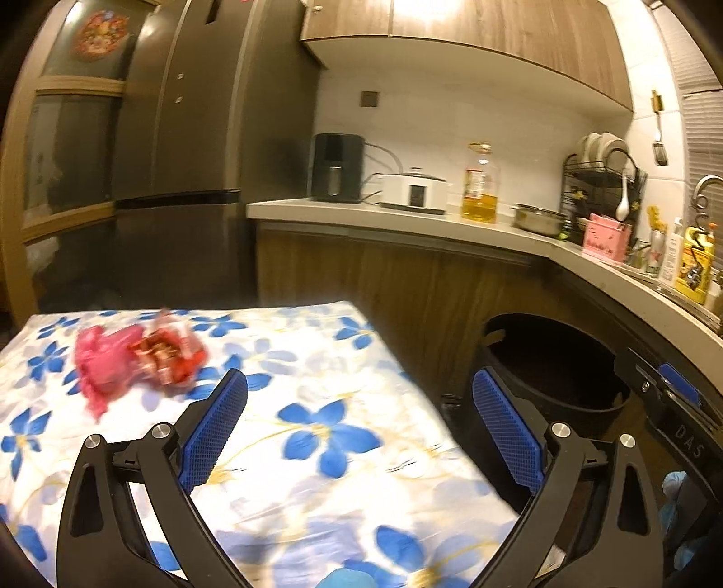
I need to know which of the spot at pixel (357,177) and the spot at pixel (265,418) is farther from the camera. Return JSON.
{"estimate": "spot at pixel (357,177)"}
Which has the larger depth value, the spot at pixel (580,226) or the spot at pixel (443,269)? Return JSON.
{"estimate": "spot at pixel (580,226)"}
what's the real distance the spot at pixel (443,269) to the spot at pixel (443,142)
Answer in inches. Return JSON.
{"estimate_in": 29.1}
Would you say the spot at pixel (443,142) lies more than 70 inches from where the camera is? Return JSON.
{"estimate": false}
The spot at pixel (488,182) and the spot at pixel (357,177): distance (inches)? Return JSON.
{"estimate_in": 21.5}
